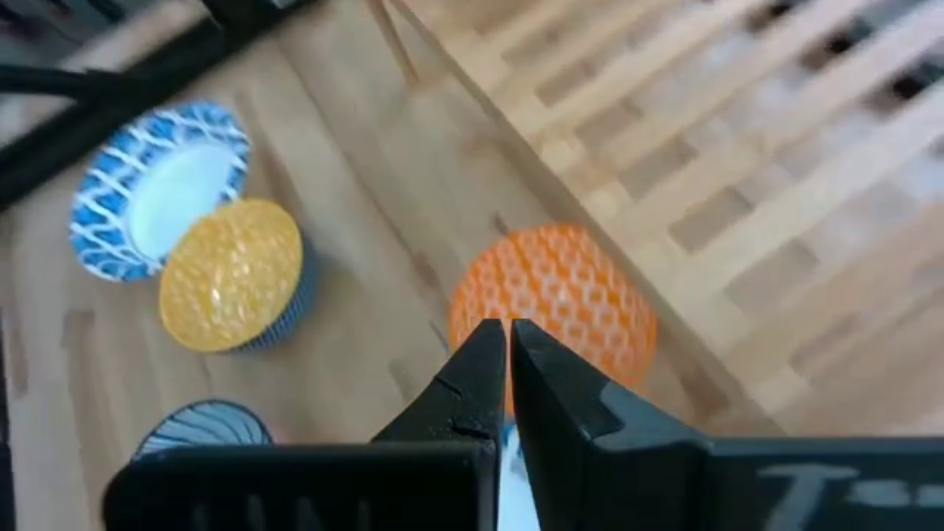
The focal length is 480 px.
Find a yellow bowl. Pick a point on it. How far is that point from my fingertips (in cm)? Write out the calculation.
Where the fingertips would meet: pixel (512, 347), depth: about 10.9 cm
Yellow bowl: pixel (233, 263), depth: about 39.0 cm
Ahead = object depth - fingertip depth = 39.0 - 10.9 = 28.1 cm
Right of the fingertips: about -20.0 cm
Down from the fingertips: about -2.0 cm
Distance = sqrt(ahead^2 + right^2 + down^2) = sqrt(28.1^2 + (-20.0)^2 + (-2.0)^2) = 34.5 cm
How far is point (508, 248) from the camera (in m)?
0.31
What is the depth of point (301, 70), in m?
0.50
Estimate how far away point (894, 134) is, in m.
0.17
